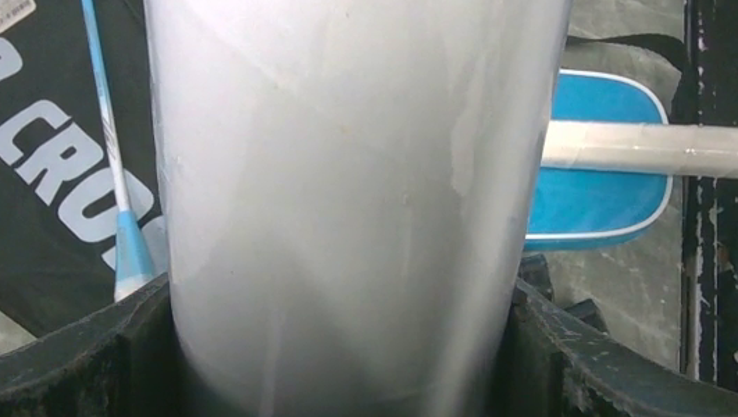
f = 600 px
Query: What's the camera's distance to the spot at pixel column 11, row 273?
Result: Around 354 millimetres.
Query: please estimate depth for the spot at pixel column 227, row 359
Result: Around 91 millimetres.
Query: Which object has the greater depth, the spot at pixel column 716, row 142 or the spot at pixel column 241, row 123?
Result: The spot at pixel column 716, row 142.
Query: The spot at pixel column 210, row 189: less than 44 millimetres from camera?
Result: No.
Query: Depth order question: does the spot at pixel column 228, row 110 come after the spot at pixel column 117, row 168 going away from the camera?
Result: No.
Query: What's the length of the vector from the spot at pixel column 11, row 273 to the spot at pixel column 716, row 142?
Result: Around 397 millimetres.
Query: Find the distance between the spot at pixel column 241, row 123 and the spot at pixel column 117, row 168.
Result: Around 315 millimetres.
